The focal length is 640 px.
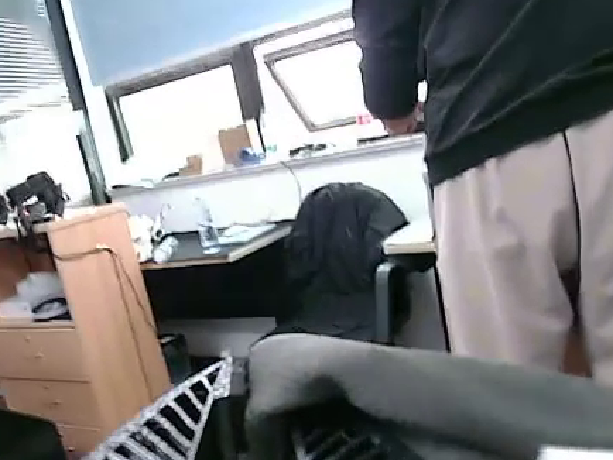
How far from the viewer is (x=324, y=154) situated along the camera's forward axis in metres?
2.210

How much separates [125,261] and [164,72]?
97.9cm

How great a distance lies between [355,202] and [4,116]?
145.9cm

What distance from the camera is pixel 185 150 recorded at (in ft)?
8.736

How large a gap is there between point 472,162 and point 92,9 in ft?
7.553

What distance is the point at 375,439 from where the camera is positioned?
102mm

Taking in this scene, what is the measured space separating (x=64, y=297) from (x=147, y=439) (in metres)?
1.847

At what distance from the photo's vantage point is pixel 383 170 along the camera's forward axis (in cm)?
213.2

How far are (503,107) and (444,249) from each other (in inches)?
7.86

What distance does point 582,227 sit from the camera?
0.737m

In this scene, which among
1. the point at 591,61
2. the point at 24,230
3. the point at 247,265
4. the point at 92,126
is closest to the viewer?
the point at 591,61

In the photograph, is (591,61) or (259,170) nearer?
(591,61)

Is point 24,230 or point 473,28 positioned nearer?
point 473,28

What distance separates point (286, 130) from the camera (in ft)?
7.652

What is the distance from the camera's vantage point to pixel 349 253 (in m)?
1.972

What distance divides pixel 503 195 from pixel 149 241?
156.4cm

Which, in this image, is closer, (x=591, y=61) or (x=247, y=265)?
(x=591, y=61)

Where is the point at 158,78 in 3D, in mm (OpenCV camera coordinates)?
(-596, -611, 2602)

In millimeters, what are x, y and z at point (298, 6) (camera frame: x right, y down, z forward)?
(-28, -770, 2262)

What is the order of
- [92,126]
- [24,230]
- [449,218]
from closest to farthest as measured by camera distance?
[449,218], [24,230], [92,126]

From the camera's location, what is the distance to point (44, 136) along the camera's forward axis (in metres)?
2.590

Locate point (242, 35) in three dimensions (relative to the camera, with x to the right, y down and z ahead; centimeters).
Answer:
(-23.6, -70.8, 237.8)

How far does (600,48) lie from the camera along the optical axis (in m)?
0.683
